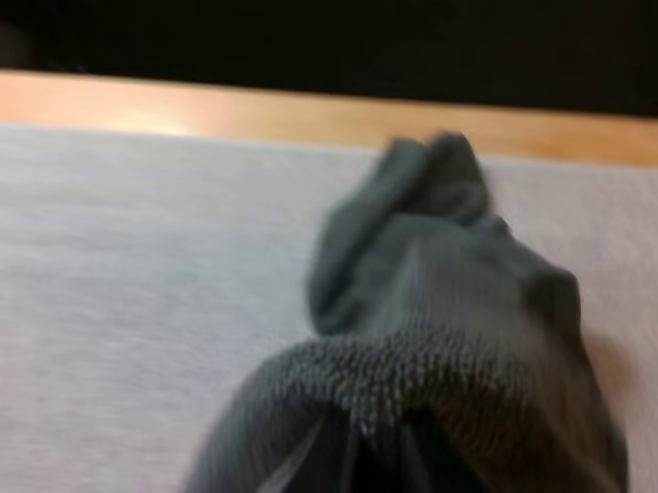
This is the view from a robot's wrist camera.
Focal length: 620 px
- Is point (207, 402) in excess of 0.7 metres from the lens? Write 1 for yes and 0 for no.
- 0
- What's the spatial distance between point (235, 308) and point (273, 210), in m?
- 0.085 metres
- Camera distance of point (36, 266), in m?
- 0.472 metres
- Check: point (235, 308) nearer than 0.3 metres to camera? Write 1 for yes and 0 for no.
- 0
- Depth reading at point (458, 178), in m?
- 0.465 metres
- does point (109, 189) sit further than 0.7 metres away from the lens
Write 1 for yes and 0 for no.
- 0
- What's the depth of point (51, 261) in this frame, in m?
- 0.473 metres
- How far does point (36, 266) sit from point (207, 402), in m?
- 0.172 metres
